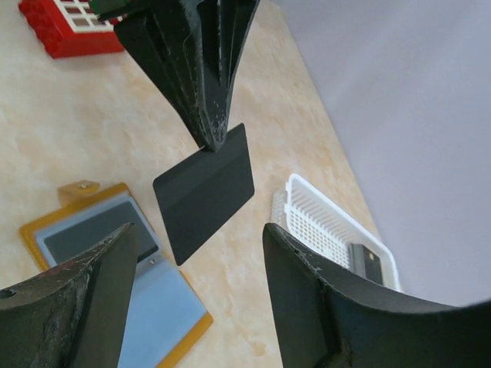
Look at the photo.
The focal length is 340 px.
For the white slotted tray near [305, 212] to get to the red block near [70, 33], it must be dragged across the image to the left.
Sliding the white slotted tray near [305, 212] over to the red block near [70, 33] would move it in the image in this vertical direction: up.
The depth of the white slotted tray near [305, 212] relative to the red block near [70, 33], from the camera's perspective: farther.
